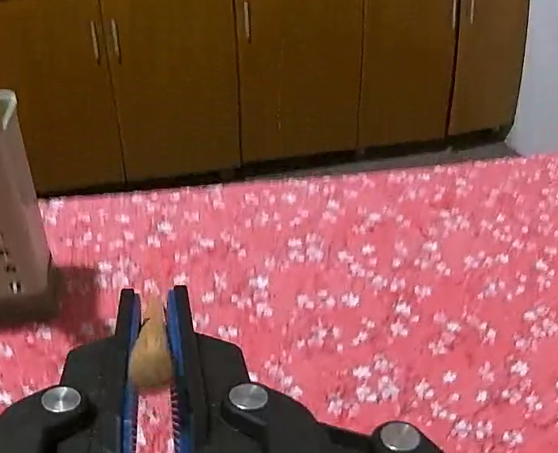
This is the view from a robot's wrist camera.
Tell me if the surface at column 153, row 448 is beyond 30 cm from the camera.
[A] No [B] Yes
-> A
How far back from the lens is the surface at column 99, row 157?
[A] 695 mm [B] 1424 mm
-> B
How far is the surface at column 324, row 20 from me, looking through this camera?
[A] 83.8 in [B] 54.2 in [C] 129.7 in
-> B
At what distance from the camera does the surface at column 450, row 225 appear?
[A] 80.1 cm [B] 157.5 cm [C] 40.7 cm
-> C
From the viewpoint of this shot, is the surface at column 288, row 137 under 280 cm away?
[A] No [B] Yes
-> B
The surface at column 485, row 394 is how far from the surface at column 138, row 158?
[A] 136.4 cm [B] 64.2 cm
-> A
